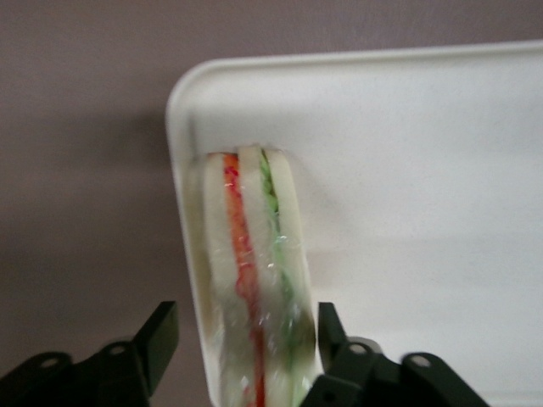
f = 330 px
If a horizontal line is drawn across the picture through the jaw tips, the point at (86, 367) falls below it.
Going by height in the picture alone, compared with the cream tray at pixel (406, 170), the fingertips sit lower.
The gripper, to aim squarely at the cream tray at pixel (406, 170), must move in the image up.
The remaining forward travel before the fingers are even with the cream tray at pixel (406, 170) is 49 millimeters.
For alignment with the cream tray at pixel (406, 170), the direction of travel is right.
